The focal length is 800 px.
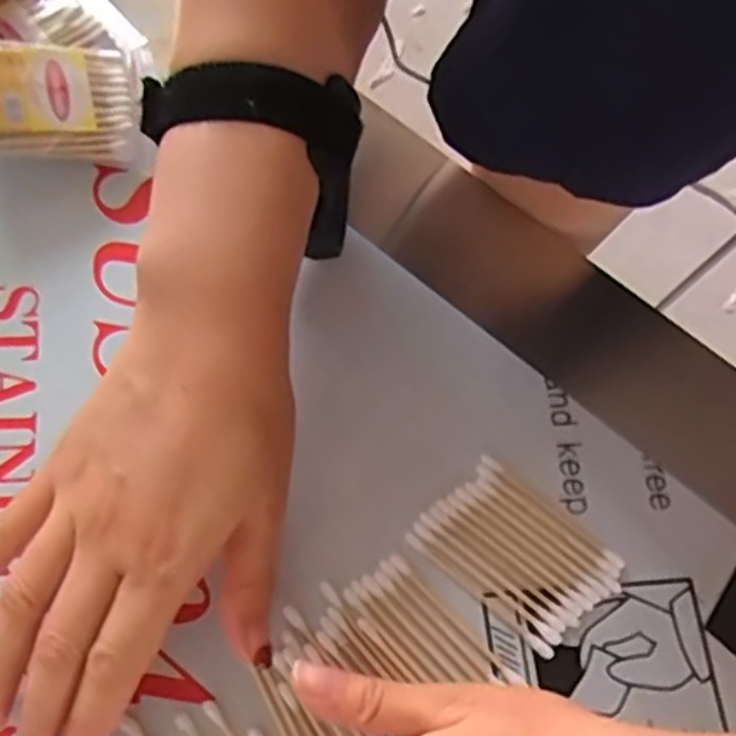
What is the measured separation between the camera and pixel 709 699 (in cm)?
32.7

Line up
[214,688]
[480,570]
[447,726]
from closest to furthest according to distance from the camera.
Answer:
1. [447,726]
2. [214,688]
3. [480,570]

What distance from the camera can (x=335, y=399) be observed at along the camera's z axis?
36.6cm

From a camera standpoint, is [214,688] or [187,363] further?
[214,688]

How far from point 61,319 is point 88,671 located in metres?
0.156

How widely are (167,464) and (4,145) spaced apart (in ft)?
0.588

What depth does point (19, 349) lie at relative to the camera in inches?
13.27

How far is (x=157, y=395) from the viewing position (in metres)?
0.270

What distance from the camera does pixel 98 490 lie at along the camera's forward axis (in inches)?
10.53

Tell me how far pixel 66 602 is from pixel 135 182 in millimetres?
204

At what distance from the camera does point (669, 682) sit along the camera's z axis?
0.329m

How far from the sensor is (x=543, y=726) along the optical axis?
26.4 cm

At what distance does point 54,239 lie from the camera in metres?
0.359

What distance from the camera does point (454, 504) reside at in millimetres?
338

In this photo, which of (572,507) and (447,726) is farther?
(572,507)

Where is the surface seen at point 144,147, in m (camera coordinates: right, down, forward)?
(-0.104, -0.102, 0.365)

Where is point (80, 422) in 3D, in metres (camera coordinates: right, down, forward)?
(-0.105, 0.020, 0.283)

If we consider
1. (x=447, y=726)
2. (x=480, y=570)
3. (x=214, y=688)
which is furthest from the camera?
(x=480, y=570)

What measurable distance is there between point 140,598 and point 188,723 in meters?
0.067

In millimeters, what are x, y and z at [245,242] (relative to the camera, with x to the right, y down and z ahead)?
(-42, -42, 269)

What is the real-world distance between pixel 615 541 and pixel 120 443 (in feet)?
0.686

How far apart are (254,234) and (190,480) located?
0.086m

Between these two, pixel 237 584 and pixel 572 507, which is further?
pixel 572 507
